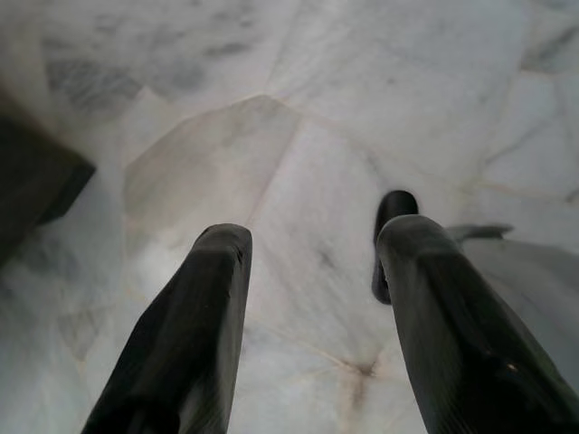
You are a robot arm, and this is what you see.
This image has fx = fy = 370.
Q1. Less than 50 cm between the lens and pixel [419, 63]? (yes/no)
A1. no

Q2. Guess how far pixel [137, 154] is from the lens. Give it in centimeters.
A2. 67.8 cm.

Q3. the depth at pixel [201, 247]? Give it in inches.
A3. 3.1 in or so.

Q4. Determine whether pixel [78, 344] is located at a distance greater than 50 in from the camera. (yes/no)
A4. no

